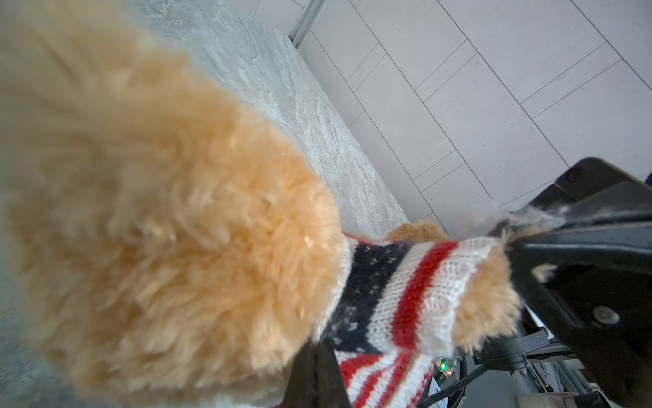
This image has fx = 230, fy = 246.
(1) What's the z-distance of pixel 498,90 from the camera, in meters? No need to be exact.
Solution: 0.49 meters.
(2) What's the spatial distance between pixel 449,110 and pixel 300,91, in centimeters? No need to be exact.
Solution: About 36 centimeters apart.
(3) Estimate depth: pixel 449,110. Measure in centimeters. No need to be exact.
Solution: Maybe 55 centimeters.
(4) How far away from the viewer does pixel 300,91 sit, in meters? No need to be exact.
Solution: 0.56 meters.
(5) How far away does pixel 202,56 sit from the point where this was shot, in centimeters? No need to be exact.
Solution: Looks like 38 centimeters.
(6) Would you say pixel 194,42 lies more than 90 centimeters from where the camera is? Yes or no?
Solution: no
